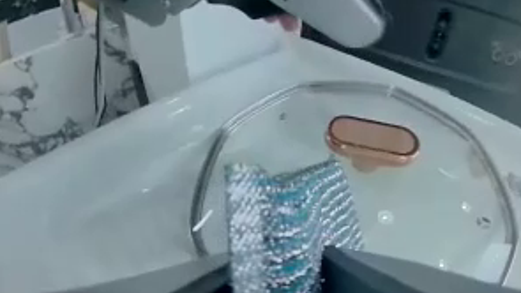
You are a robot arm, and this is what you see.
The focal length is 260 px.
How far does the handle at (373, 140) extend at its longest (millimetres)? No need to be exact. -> 69 millimeters
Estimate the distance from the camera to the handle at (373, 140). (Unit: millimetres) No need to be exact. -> 196 millimeters
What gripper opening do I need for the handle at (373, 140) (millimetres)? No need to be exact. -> 38 millimeters
